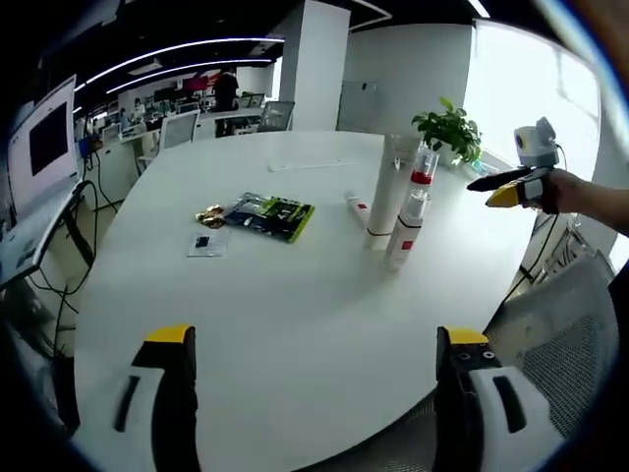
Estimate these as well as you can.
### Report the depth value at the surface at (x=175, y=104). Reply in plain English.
The surface at (x=175, y=104) sits about 115.5 inches away.

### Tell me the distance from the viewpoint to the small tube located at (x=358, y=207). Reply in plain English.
About 14.4 inches from the camera.

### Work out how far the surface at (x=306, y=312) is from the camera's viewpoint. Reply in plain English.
8.8 inches from the camera.

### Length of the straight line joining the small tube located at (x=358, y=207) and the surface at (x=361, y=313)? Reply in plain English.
I'd say 7.8 inches.

